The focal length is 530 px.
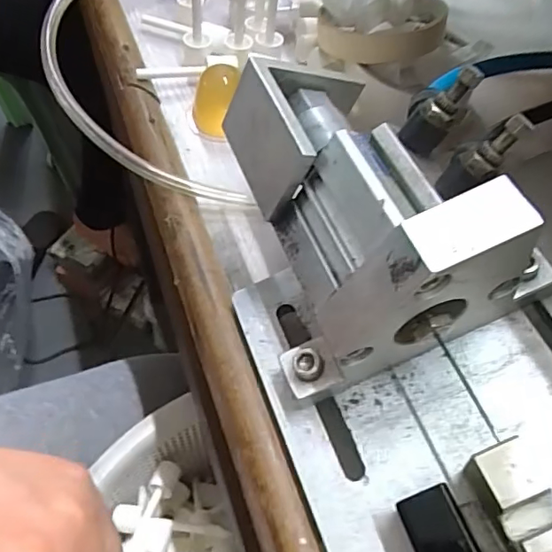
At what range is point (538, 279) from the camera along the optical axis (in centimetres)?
20.0

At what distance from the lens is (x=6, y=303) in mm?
804

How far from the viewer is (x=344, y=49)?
1.093 feet

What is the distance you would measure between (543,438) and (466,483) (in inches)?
1.24

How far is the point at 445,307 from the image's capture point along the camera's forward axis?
0.575 feet

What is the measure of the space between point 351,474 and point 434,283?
82 millimetres

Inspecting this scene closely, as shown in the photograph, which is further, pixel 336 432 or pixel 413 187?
pixel 336 432

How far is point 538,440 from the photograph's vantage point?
0.614ft

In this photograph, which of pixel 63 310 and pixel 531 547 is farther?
pixel 63 310

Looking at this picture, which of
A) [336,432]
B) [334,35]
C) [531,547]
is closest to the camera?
[531,547]

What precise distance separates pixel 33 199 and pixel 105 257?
717 millimetres

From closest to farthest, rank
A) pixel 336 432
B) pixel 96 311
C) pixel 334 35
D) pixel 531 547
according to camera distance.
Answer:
pixel 531 547
pixel 336 432
pixel 334 35
pixel 96 311

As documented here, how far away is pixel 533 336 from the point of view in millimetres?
205

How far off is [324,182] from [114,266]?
88.6 cm

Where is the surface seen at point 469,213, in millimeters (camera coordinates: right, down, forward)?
(58, -19, 157)

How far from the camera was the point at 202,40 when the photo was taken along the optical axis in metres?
0.35

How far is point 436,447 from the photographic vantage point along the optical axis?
19.5 centimetres

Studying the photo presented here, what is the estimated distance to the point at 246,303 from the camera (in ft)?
0.79

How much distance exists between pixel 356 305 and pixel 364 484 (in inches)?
2.70

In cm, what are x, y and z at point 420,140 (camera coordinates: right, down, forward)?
(5.1, -4.8, 18.8)

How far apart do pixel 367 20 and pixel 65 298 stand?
89.3 centimetres

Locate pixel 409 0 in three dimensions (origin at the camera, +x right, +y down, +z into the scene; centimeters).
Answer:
(8.7, -18.0, 34.1)

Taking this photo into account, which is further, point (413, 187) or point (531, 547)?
point (413, 187)
